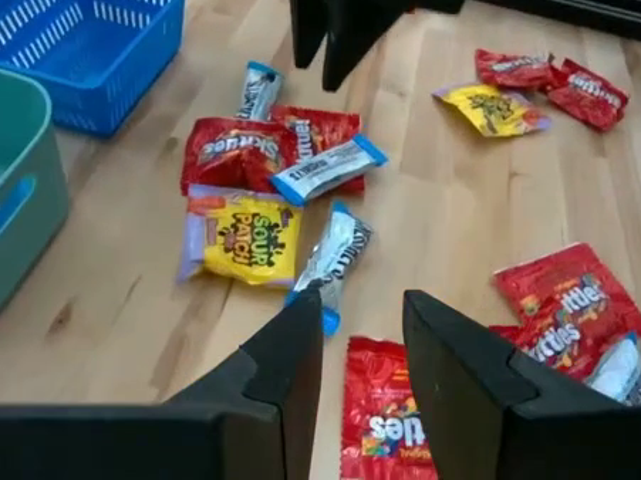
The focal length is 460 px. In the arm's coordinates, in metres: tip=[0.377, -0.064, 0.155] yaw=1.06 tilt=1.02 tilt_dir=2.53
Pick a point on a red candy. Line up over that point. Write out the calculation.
Red candy: pixel (240, 151)
Where the gripper would land: (294, 454)
Gap right in the image ≈ -0.047 m
Gap up in the image ≈ 0.181 m
Image right, in the arm's axes = (cos(yaw), sin(yaw)) = (cos(1.06), sin(1.06)) = (0.489, 0.872)
Image up, in the arm's axes = (-sin(yaw), cos(yaw)) = (-0.872, 0.489)
Move = gap right × image right + gap up × image up = -0.047 × (0.489, 0.872) + 0.181 × (-0.872, 0.489) = (-0.181, 0.048) m
Goal = tip + move = (0.377, -0.064) + (-0.181, 0.048) = (0.196, -0.016) m
Distance to move = √((-0.181)² + 0.048²) = 0.187 m
Already lined up (within 0.02 m)? 0.187 ≥ 0.02, so no
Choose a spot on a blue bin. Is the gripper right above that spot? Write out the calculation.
Blue bin: pixel (80, 27)
Where the gripper would land: (294, 454)
Gap right in the image ≈ -0.202 m
Gap up in the image ≈ 0.328 m
Image right, in the arm's axes = (cos(yaw), sin(yaw)) = (cos(1.06), sin(1.06)) = (0.489, 0.872)
Image up, in the arm's axes = (-sin(yaw), cos(yaw)) = (-0.872, 0.489)
Move = gap right × image right + gap up × image up = -0.202 × (0.489, 0.872) + 0.328 × (-0.872, 0.489) = (-0.385, -0.016) m
Goal = tip + move = (0.377, -0.064) + (-0.385, -0.016) = (-0.008, -0.080) m
Distance to move = √((-0.385)² + (-0.016)²) = 0.385 m
Lined up (within 0.02 m)? 0.385 ≥ 0.02, so no
